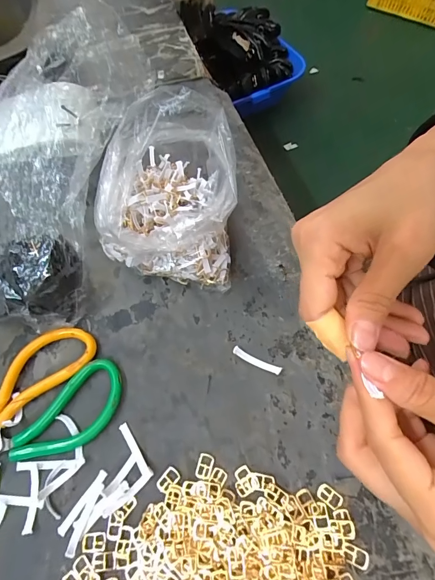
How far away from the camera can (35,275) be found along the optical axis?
0.993ft

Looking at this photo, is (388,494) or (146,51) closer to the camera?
(388,494)

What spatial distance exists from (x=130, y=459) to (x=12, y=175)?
0.259 meters

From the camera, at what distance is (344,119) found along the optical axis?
1497 millimetres

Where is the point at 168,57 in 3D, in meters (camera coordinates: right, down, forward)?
(-0.068, -0.326, 0.475)

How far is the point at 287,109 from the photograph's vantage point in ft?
4.616

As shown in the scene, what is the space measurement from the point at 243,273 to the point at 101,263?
15.0 centimetres

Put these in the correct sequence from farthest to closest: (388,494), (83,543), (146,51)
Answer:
1. (146,51)
2. (83,543)
3. (388,494)

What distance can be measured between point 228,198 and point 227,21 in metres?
1.318

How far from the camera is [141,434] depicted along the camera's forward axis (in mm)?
302

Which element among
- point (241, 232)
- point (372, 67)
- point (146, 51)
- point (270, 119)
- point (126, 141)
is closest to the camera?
point (126, 141)

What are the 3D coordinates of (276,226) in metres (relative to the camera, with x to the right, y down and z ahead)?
(0.063, -0.069, 0.378)

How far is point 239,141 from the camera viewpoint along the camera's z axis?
0.431m

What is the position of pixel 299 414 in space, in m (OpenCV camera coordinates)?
(0.068, 0.104, 0.307)

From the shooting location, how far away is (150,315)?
34.8 cm

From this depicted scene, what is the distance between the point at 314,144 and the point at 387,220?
145.6cm

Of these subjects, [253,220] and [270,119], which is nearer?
[253,220]

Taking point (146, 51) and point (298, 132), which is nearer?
point (146, 51)

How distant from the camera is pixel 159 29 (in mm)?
511

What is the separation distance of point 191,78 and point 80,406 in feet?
1.388

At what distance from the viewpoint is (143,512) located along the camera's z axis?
279 millimetres

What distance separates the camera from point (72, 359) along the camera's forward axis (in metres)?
0.331

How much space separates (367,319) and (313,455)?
16.2cm
